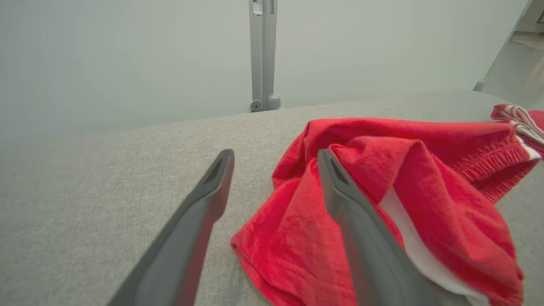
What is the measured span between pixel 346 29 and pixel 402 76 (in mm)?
290

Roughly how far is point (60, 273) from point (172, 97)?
0.47 meters

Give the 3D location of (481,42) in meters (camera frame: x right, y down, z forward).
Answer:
(0.731, -0.387, 0.704)

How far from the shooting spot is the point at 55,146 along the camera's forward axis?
0.24 metres

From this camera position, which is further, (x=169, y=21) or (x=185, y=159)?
(x=169, y=21)

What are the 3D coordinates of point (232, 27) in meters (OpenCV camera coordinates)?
(-0.091, -0.288, 0.481)

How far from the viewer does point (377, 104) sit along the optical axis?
347mm

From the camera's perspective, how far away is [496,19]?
661mm

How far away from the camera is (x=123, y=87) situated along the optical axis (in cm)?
48.0

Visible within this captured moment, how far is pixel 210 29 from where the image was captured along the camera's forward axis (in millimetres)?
466

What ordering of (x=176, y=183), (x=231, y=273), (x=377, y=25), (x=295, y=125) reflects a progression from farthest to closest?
(x=377, y=25) > (x=295, y=125) > (x=176, y=183) > (x=231, y=273)

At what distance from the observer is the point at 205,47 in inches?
19.28

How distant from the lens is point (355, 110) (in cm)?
32.6

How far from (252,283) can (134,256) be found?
86mm

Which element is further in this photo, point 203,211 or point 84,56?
point 84,56

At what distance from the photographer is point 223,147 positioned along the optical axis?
9.70 inches

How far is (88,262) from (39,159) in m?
0.17
